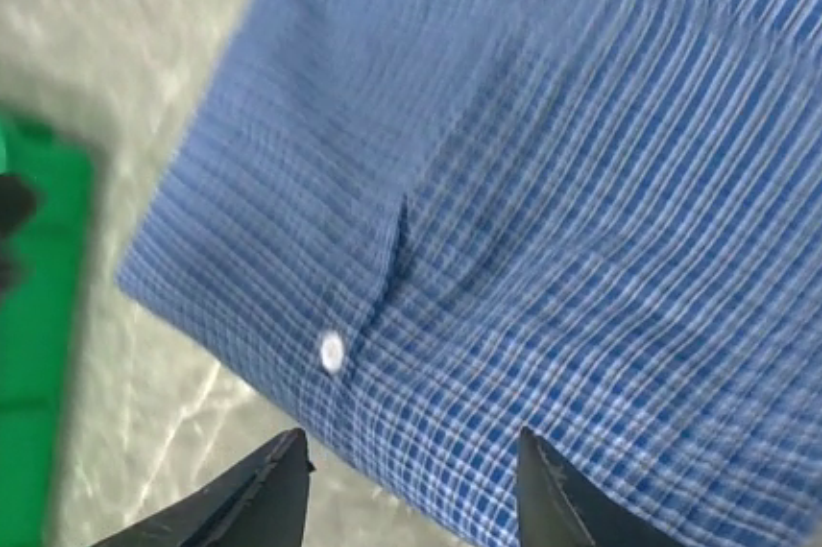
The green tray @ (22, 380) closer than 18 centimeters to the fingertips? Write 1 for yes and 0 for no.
0
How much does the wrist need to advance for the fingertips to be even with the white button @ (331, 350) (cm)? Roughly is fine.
8 centimeters
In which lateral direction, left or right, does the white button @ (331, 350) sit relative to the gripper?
left
